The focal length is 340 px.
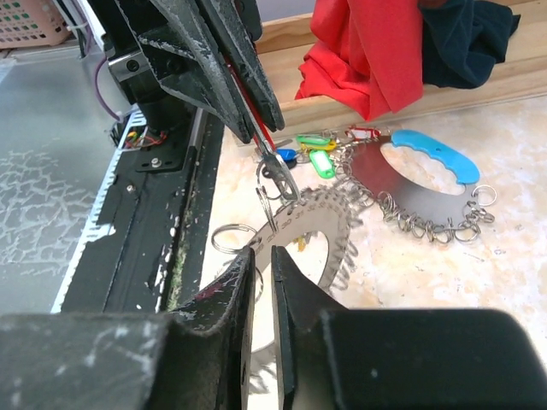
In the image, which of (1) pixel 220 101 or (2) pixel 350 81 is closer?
(1) pixel 220 101

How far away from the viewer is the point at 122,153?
50.5 cm

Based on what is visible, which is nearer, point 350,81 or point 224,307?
point 224,307

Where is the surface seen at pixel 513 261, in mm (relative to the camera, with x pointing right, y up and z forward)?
(234, -53, 323)

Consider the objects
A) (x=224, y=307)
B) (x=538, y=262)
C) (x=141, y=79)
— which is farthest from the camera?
(x=141, y=79)

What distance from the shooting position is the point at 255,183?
43.4cm

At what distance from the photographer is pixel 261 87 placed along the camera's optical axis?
4.51 inches

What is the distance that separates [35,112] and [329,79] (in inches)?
21.04

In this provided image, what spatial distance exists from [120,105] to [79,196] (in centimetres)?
19.4

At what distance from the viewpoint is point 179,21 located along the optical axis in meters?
0.112

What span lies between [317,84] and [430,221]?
0.749 ft

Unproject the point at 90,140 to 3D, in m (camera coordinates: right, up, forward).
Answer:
(-0.295, 0.108, 0.535)

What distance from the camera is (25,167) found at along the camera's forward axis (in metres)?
0.518

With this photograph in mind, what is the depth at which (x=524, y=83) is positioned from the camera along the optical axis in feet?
1.382

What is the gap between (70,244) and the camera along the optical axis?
0.418 metres

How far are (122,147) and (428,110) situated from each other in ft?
1.469

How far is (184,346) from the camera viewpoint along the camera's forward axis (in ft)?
0.119

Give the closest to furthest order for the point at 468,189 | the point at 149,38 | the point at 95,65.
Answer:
the point at 149,38 → the point at 468,189 → the point at 95,65

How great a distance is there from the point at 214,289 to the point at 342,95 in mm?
383

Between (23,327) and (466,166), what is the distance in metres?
0.443

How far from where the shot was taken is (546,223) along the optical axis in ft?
1.115

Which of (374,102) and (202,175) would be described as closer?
(374,102)

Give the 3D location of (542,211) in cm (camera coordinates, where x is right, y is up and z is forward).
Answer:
(28.3, -0.4, 34.8)
